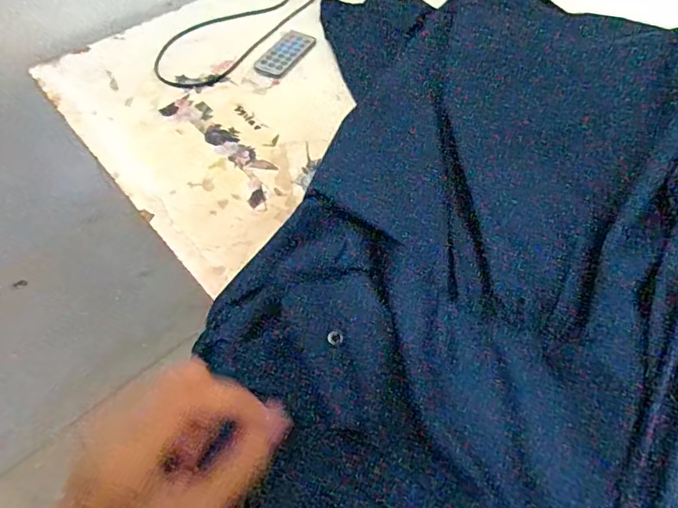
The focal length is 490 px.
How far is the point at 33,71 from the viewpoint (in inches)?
22.20

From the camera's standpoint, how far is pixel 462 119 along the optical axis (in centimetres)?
46.6

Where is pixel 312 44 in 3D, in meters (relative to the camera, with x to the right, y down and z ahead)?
(-0.033, -0.259, 0.592)

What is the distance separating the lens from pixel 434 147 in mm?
452

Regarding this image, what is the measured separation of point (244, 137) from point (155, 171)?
0.095m

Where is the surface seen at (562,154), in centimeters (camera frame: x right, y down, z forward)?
(20.5, -9.1, 43.6)

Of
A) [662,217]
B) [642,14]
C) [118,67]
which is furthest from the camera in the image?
[642,14]

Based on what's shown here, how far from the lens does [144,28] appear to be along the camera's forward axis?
617mm

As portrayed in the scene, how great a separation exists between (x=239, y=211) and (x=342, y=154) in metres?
0.114

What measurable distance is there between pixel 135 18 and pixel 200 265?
38.8cm

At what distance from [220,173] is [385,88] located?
0.186 metres

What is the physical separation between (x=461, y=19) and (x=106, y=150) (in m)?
0.428

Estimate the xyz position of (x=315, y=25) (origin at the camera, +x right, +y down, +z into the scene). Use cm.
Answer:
(-3.0, -29.2, 60.9)

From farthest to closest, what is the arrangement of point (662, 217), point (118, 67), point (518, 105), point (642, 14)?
1. point (642, 14)
2. point (118, 67)
3. point (518, 105)
4. point (662, 217)

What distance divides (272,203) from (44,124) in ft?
1.237

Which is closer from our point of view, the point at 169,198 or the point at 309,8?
the point at 169,198

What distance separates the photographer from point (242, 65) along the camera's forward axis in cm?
57.8

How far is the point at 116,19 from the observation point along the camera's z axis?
61.2 centimetres

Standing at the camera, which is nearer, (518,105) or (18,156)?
(518,105)

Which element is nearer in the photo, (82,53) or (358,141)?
(358,141)

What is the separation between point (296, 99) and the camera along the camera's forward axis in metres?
0.549

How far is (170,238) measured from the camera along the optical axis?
1.500 feet

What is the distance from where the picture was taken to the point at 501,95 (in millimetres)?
479
